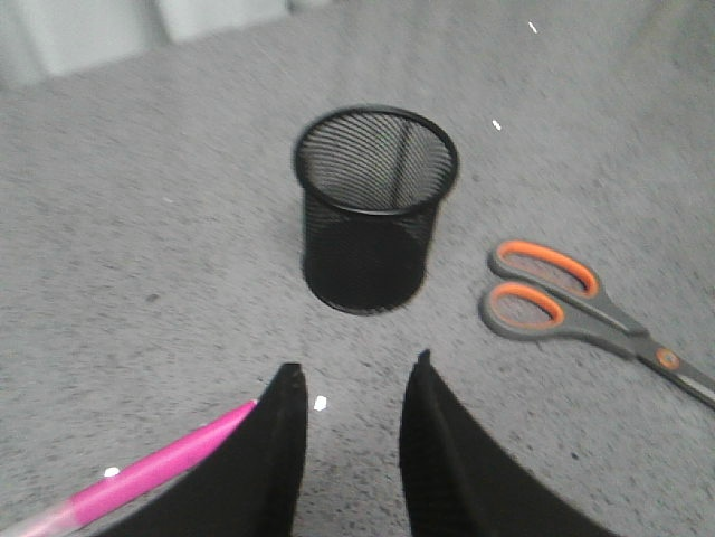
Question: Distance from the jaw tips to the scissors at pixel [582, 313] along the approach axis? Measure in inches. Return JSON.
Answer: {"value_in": 8}

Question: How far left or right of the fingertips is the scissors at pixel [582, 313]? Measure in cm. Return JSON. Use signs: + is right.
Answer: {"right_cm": 14}

